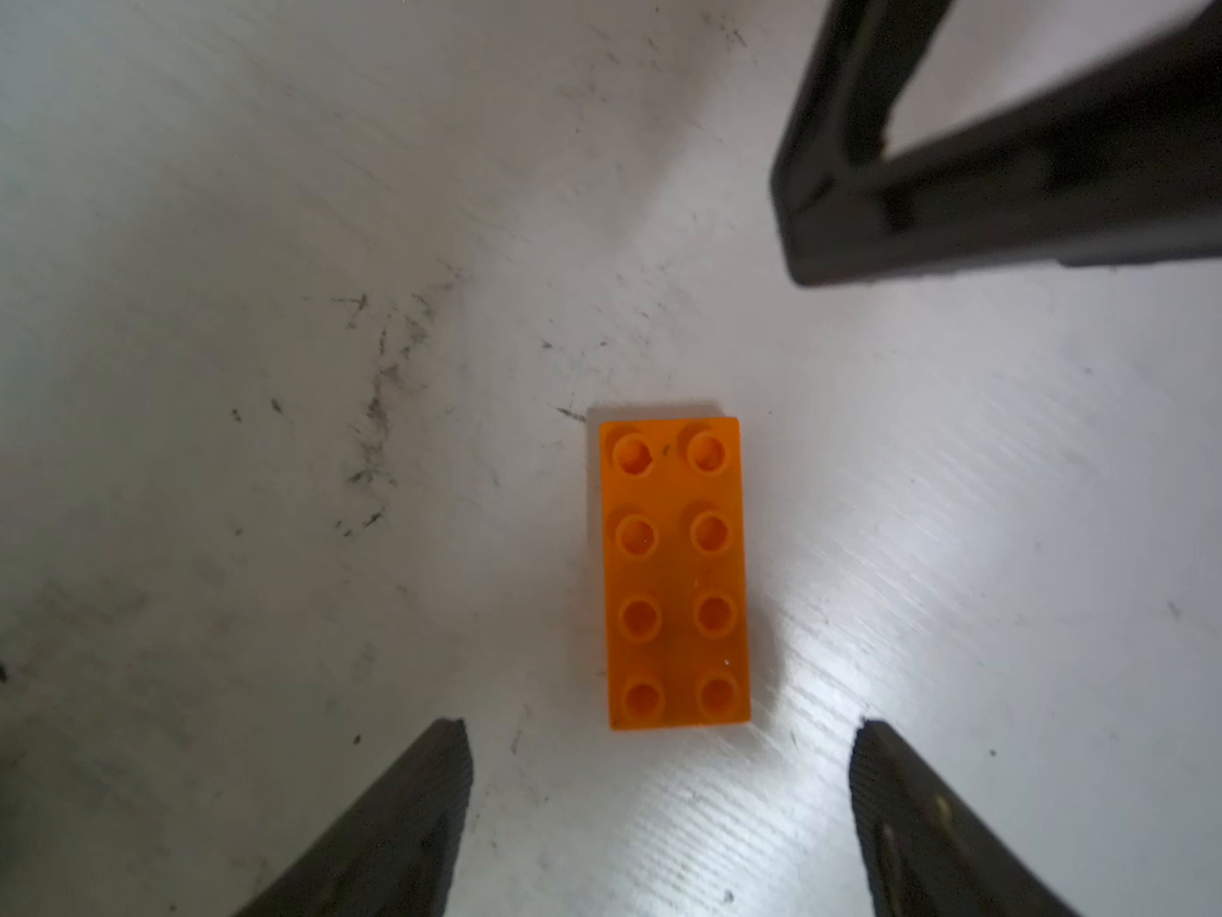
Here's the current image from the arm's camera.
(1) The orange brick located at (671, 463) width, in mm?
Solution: Roughly 29 millimetres.
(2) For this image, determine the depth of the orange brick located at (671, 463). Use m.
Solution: Roughly 0.11 metres.
